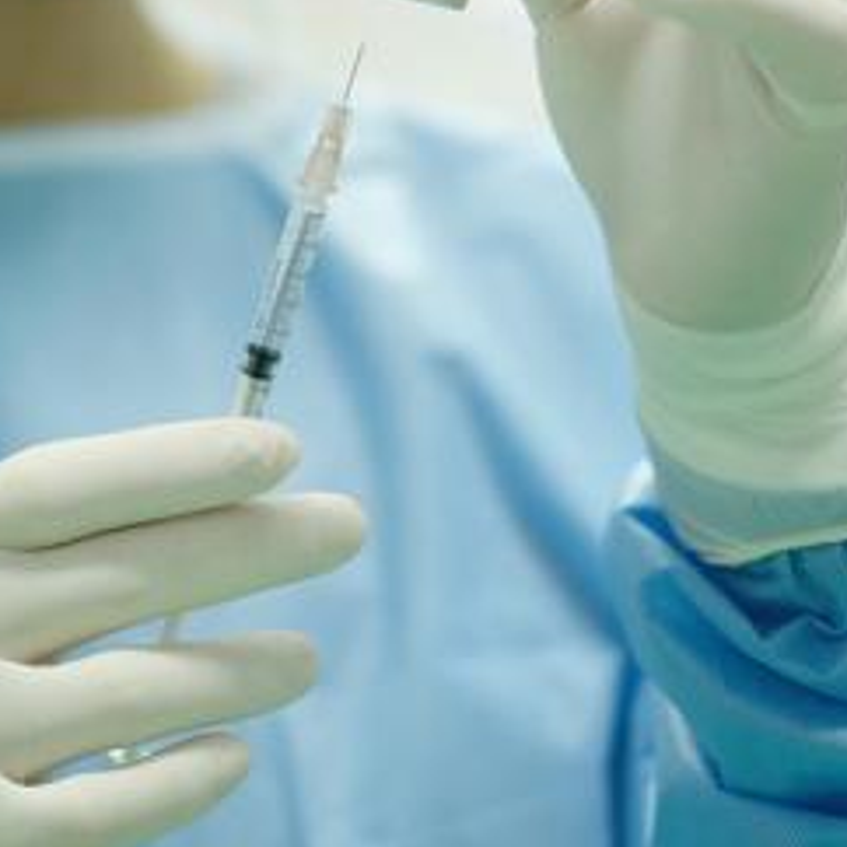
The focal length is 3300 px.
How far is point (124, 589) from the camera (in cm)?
67.6
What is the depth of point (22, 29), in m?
0.950
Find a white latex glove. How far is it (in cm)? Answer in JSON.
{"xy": [705, 96], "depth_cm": 66.5}
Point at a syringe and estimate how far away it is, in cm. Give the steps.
Pixel: (281, 292)
Endpoints: (127, 761), (358, 47)
Apparent size = sqrt((358 - 127)^2 + (761 - 47)^2) = 750 px
Real size ≈ 15.5 cm
Depth = focal length * real size / apparent size = 3300 * 15.5 / 750 = 68.2 cm
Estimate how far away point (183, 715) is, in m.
0.678
